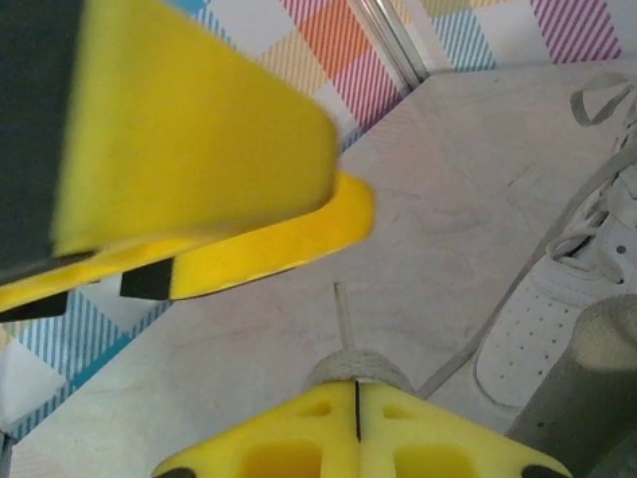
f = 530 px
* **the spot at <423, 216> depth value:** 48.2cm
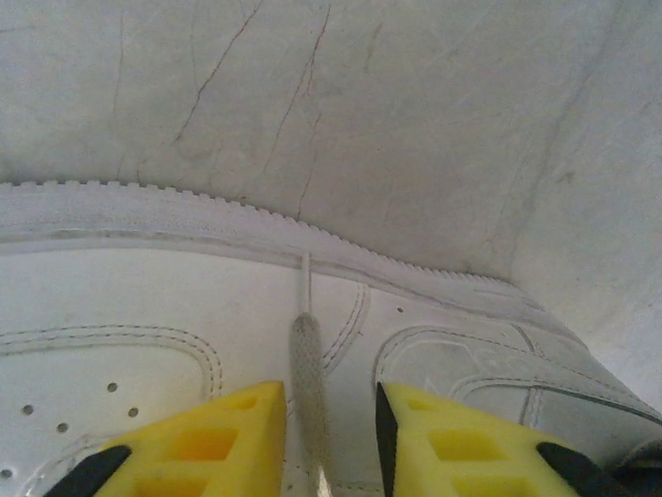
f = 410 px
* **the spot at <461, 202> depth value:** 16.1cm
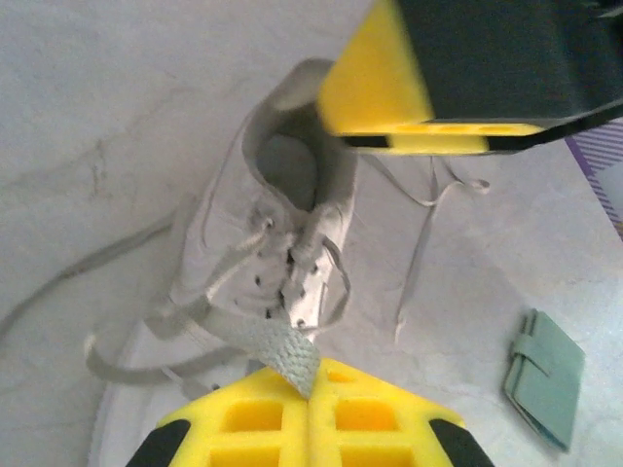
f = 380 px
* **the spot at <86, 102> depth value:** 26.1cm
